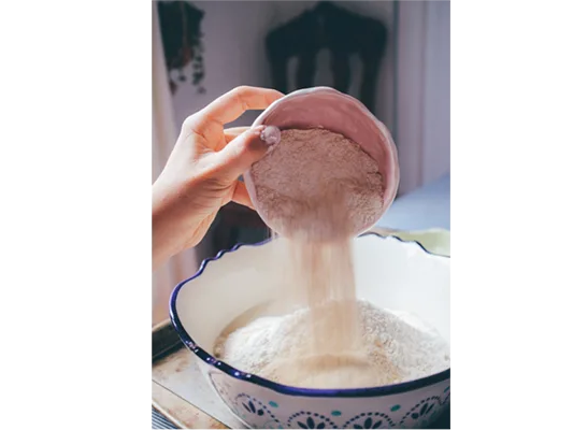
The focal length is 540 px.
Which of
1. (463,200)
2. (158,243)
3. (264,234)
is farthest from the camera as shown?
(264,234)

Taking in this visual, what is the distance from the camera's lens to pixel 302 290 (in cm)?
49

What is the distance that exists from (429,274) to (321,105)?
22 centimetres

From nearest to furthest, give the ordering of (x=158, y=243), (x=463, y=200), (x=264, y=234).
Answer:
1. (x=463, y=200)
2. (x=158, y=243)
3. (x=264, y=234)

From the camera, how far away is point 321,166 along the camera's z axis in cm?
46

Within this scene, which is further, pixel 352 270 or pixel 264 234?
pixel 264 234

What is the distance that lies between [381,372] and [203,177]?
8.1 inches

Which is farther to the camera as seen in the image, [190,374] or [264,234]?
[264,234]

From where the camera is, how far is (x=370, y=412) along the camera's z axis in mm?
335

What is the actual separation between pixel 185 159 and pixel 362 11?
7.2 inches

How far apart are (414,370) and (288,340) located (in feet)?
0.34

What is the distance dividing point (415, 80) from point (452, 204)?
11cm

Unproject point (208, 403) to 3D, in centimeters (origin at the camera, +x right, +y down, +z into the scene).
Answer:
(-6, 15, 43)

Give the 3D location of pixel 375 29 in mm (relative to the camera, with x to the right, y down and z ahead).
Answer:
(69, -143, 419)

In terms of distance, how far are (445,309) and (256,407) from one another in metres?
0.24

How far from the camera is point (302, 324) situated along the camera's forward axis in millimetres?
464

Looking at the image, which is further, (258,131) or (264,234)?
(264,234)

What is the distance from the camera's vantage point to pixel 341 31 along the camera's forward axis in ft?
1.39

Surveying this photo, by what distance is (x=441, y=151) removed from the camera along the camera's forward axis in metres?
0.44

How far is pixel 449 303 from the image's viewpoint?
0.52 m

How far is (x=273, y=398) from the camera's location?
0.34 meters

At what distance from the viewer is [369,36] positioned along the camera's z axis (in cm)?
42

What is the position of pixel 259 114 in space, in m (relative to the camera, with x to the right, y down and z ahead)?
(-0.02, -0.08, 0.45)
